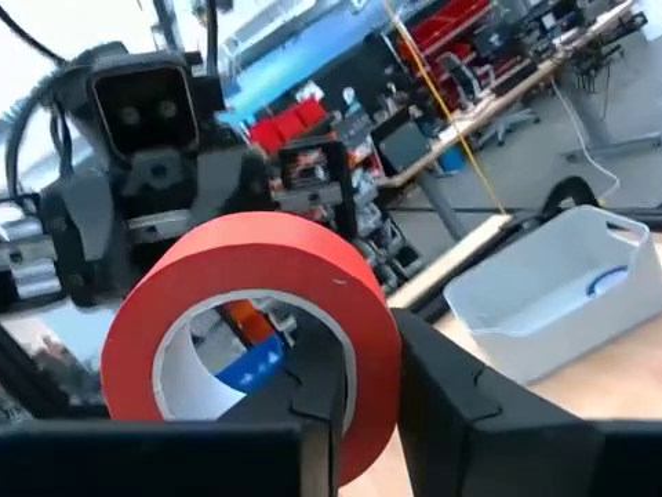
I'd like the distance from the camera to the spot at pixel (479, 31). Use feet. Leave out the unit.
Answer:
14.5
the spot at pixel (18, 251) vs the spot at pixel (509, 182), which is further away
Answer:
spot at pixel (509, 182)
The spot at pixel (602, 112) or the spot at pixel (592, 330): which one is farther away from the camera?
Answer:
spot at pixel (602, 112)
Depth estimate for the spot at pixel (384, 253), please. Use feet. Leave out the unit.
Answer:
7.8
